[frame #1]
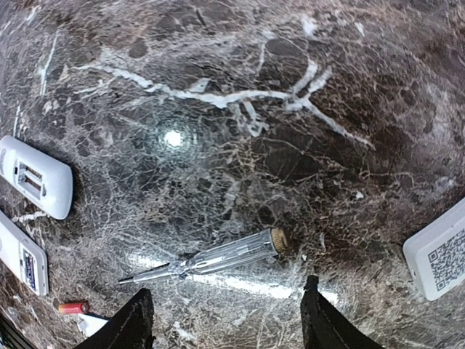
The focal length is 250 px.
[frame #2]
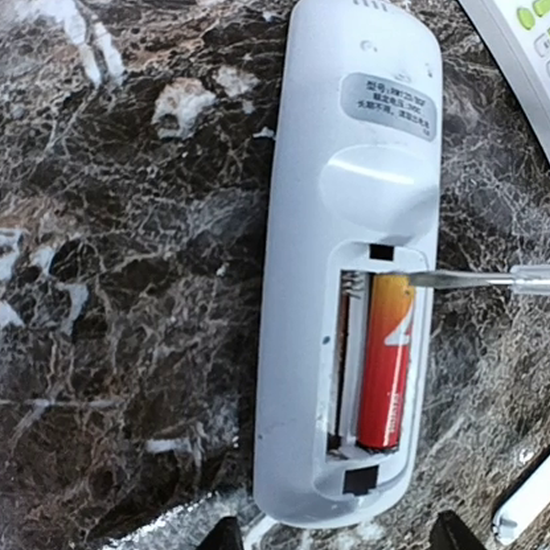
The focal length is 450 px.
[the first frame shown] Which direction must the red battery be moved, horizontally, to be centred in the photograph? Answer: Right.
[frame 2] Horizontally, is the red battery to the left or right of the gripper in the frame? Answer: Right.
